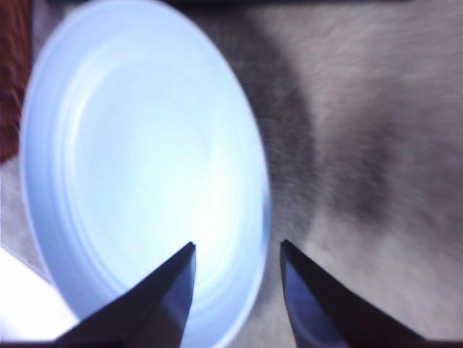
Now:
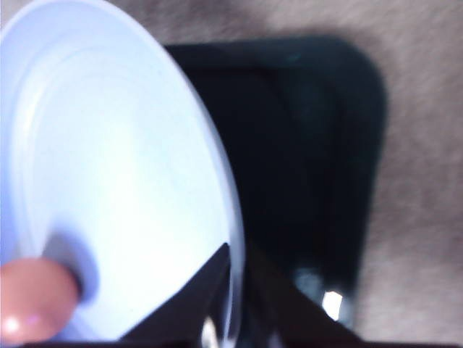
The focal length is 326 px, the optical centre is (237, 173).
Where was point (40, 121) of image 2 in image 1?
out of view
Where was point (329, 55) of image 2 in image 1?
out of view
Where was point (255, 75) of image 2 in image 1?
out of view
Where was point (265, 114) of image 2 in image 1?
out of view
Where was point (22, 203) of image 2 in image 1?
out of view
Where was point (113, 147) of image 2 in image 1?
out of view
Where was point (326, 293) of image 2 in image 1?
out of view
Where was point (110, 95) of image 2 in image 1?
out of view
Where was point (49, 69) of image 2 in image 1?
out of view
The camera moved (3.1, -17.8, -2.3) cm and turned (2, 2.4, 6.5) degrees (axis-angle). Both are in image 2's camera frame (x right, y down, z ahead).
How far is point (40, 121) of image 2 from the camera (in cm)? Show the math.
In image 1: out of view, so can't triangulate
Estimated depth ≈ 18.3 cm
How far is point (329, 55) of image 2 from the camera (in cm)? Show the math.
In image 1: out of view, so can't triangulate
Estimated depth ≈ 10.3 cm
